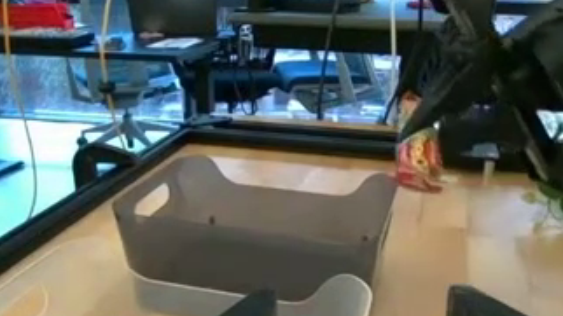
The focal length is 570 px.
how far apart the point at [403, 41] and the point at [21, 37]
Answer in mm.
1641 millimeters
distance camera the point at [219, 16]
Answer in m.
2.472 meters
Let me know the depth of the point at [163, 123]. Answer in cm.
355.9 centimeters
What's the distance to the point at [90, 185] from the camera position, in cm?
61.2 centimeters
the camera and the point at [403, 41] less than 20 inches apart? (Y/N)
N
